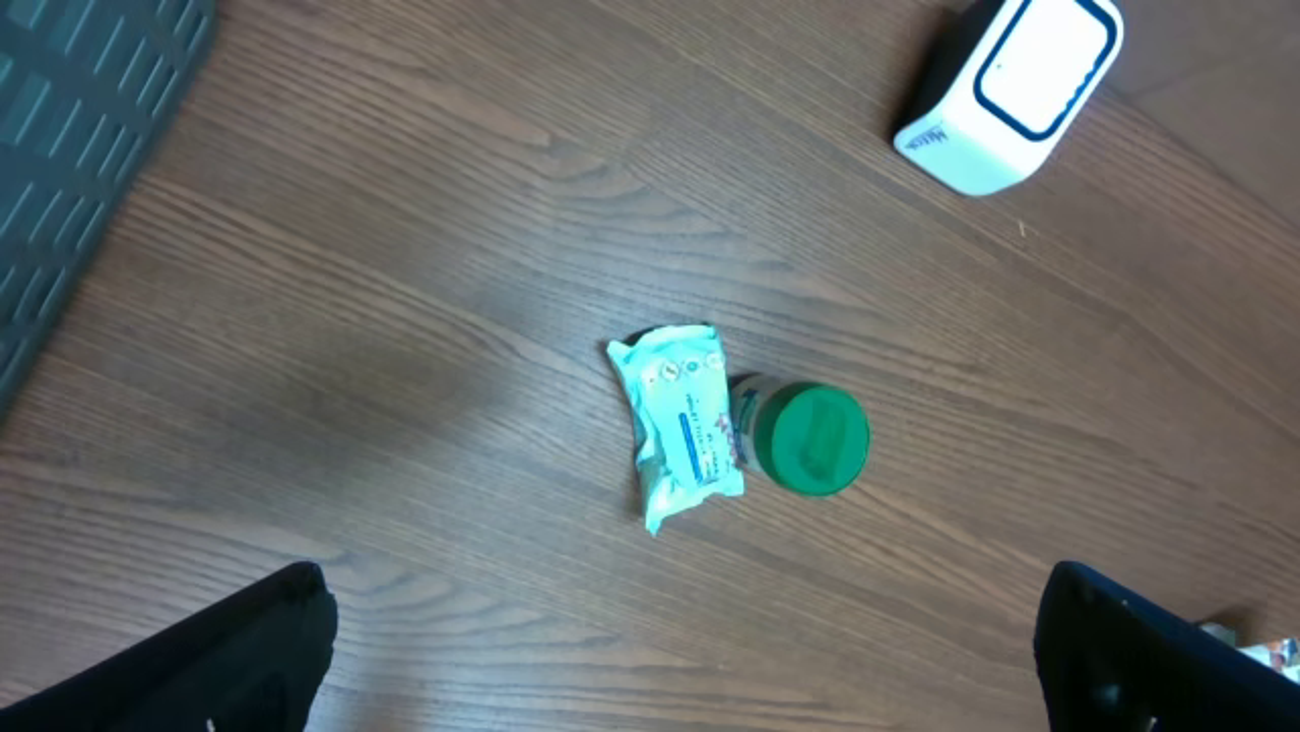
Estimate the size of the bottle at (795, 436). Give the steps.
Physical size ~ 8.2 cm
Opposite edges: (734, 427), (868, 447)
Size in the image = sqrt((868 - 734)**2 + (447 - 427)**2) = 135 px
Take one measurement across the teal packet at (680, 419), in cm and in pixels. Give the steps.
Physical size ~ 11.6 cm
Opposite edges: (660, 328), (699, 503)
Size in the image = sqrt((699 - 660)**2 + (503 - 328)**2) = 179 px
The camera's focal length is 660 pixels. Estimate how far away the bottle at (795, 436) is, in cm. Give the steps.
Distance from the camera = focal length * physical size / size in the image = 660 * 8.2 / 135 = 40.1 cm
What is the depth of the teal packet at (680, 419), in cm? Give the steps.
Distance from the camera = focal length * physical size / size in the image = 660 * 11.6 / 179 = 42.8 cm
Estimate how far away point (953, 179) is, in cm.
48.4
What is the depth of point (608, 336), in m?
0.43
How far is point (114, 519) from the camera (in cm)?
36.3
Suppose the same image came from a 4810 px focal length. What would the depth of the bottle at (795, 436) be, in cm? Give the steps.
Distance from the camera = focal length * physical size / size in the image = 4810 * 8.2 / 135 = 292.2 cm
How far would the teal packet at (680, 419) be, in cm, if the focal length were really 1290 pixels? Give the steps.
Distance from the camera = focal length * physical size / size in the image = 1290 * 11.6 / 179 = 83.6 cm
